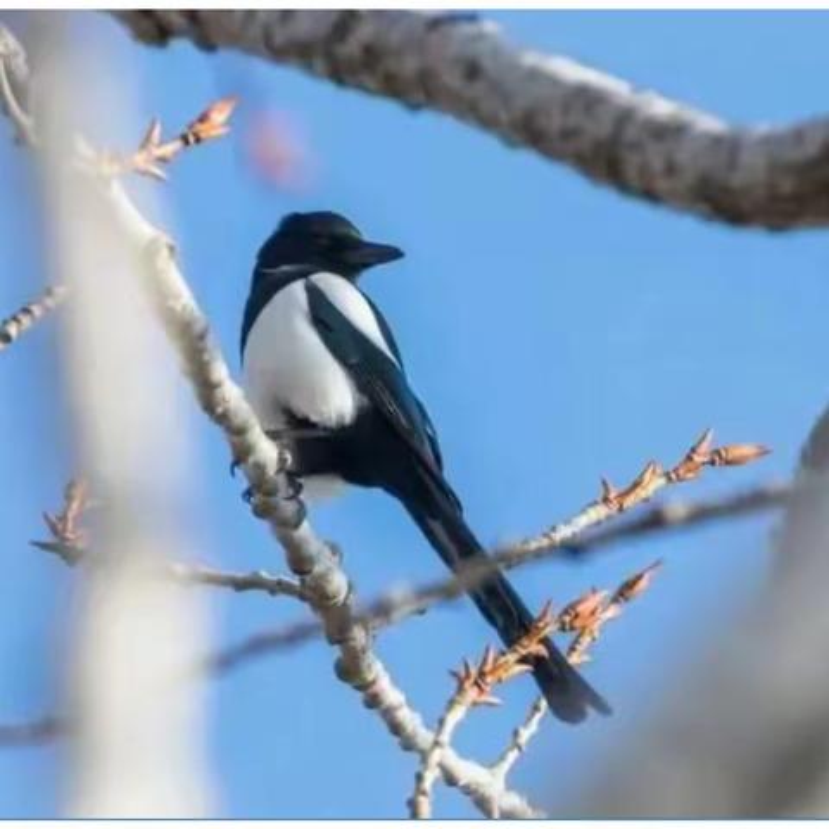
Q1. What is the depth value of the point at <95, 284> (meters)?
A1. 0.94 metres

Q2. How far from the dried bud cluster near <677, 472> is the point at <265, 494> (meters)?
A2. 0.25 metres

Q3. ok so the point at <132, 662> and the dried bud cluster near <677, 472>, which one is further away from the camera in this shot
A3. the dried bud cluster near <677, 472>

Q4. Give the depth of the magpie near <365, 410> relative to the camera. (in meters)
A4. 2.02 metres

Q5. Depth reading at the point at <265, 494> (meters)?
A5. 1.59 metres

